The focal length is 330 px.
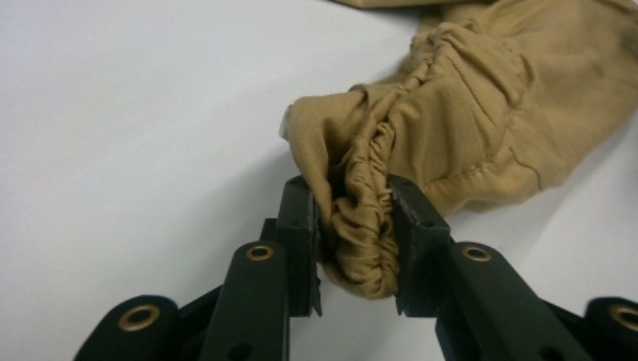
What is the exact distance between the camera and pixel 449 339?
0.067 metres

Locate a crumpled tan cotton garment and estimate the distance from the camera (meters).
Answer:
(482, 106), 0.102 meters

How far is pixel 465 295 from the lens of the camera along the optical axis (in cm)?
6.1

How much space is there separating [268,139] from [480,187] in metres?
0.105

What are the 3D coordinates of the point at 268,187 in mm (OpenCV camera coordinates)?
(-24, 3, 154)

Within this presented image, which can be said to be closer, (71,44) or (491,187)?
(491,187)

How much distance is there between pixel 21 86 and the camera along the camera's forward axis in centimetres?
17.6

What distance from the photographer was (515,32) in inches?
6.49

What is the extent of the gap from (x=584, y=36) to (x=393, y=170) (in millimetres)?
152

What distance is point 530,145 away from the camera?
0.114 metres

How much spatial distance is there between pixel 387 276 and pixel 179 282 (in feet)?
0.281

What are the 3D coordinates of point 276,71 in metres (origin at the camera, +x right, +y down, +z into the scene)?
(-0.026, -0.067, 0.200)

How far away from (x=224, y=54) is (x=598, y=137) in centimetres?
20.9

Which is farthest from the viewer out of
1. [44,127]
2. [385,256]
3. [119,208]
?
[44,127]

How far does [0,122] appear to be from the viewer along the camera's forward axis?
6.36 inches

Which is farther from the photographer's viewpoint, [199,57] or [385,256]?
[199,57]

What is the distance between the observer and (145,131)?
16.6 cm

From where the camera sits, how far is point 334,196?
100mm
